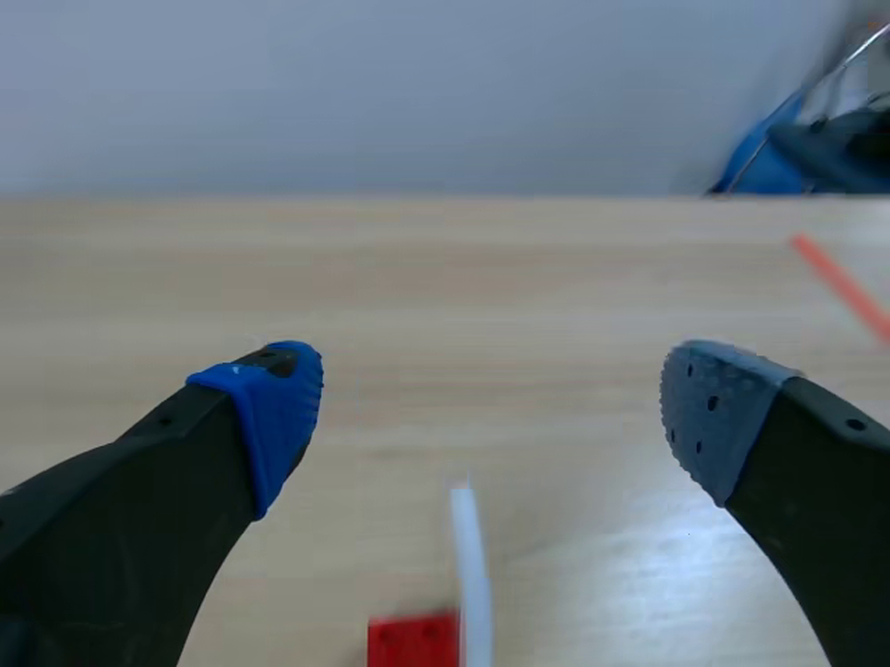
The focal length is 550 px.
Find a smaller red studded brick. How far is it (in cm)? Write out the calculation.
Pixel: (422, 639)
Opposite edges: (367, 639), (458, 639)
Size in pixels = 458 - 367 = 91 px
Physical size ≈ 3.3 cm
Depth = focal length * physical size / size in pixels = 550 * 3.3 / 91 = 19.9 cm
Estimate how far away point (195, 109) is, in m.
0.676
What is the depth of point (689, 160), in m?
1.496
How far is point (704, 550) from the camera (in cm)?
24.1
